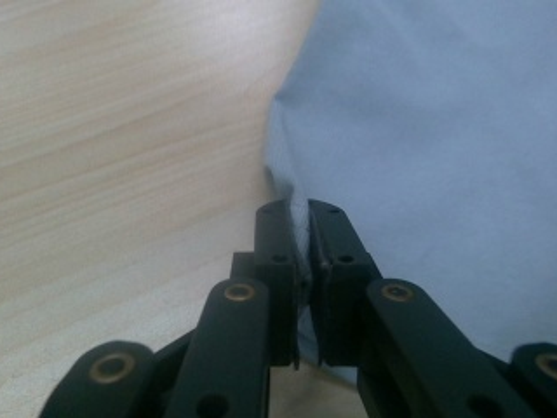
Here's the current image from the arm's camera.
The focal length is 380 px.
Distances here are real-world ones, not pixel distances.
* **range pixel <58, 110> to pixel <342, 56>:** 107 mm
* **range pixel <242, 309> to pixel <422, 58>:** 121 mm
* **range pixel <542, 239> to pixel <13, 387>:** 146 mm
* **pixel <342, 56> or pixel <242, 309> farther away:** Pixel <342, 56>
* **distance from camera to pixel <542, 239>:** 101 mm
